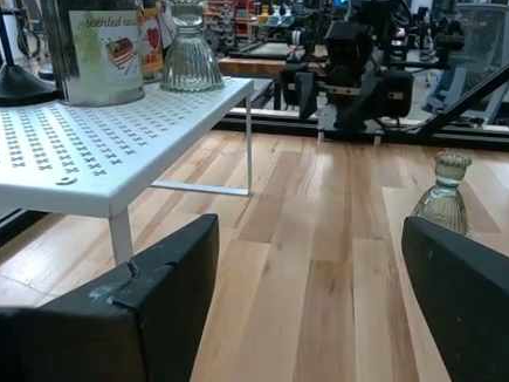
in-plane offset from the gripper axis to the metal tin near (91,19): 17.2 centimetres to the left, 7.0 centimetres up
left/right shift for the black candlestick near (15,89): 25.7 centimetres to the left
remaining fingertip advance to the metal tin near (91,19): 25.0 centimetres
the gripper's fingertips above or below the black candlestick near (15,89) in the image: below
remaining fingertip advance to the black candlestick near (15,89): 25.6 centimetres
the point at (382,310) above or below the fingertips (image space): below
